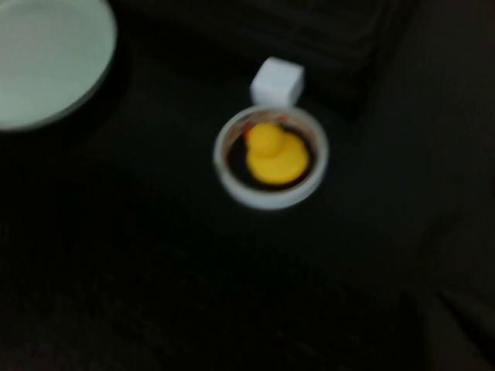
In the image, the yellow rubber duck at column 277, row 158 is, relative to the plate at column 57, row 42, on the right.
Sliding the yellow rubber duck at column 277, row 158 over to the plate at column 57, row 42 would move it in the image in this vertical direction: up.
